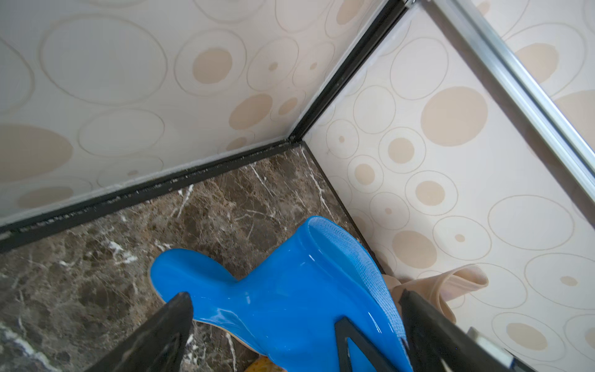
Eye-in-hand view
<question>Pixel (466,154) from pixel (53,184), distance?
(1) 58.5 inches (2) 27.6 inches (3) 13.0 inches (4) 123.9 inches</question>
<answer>(2) 27.6 inches</answer>
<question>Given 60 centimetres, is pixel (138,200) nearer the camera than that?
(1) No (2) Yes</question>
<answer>(2) Yes</answer>
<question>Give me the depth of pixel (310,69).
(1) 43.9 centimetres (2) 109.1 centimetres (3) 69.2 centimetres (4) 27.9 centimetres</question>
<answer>(1) 43.9 centimetres</answer>
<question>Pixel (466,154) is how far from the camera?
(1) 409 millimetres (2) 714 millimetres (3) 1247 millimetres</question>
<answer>(1) 409 millimetres</answer>
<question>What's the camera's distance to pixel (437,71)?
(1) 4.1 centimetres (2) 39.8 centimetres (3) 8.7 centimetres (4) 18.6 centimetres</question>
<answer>(2) 39.8 centimetres</answer>
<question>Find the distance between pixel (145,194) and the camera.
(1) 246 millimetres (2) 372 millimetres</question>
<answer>(2) 372 millimetres</answer>
